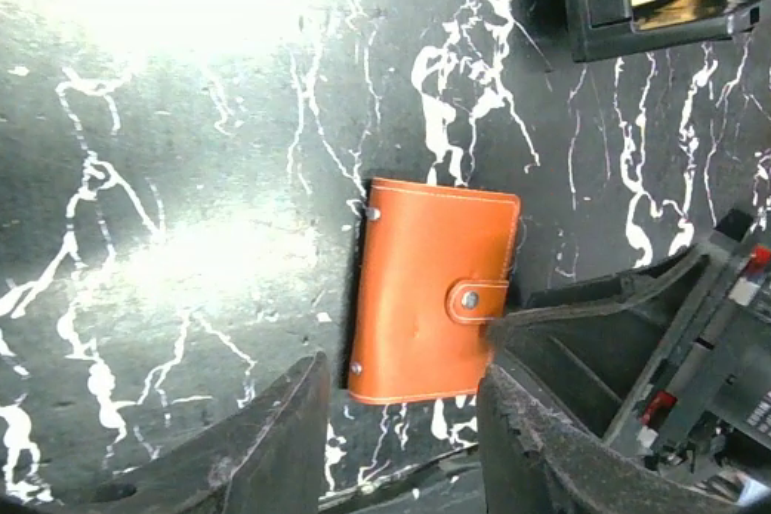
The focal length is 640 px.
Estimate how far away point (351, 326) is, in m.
0.31
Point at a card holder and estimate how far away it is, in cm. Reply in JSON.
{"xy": [432, 291], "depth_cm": 30.5}
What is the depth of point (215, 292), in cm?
27.0
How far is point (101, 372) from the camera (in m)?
0.26
